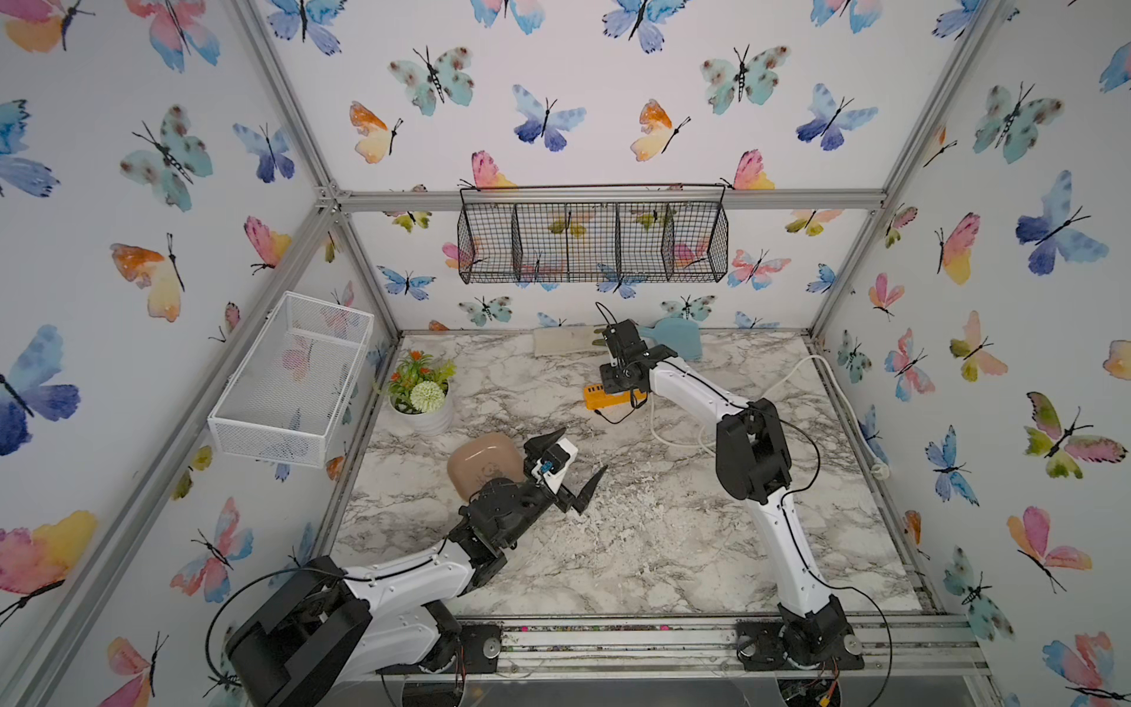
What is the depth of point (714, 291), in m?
1.174
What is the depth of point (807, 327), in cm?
126.4
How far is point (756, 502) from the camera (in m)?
0.629
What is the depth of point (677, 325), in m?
1.244
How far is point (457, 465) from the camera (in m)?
0.927
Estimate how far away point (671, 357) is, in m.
0.771
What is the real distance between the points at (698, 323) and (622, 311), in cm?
22.7
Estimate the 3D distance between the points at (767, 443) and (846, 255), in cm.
69.9
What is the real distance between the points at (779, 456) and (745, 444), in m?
0.066
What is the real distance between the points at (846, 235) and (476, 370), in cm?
95.3
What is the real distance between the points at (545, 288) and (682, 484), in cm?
59.6
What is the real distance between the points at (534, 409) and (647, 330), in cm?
37.9
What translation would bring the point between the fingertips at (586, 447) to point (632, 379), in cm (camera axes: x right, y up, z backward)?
8.1, 11.8, -0.4
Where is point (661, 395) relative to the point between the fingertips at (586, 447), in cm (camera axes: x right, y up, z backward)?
13.0, 9.0, -0.3
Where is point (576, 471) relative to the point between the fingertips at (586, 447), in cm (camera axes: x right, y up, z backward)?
-1.9, -8.4, -19.9
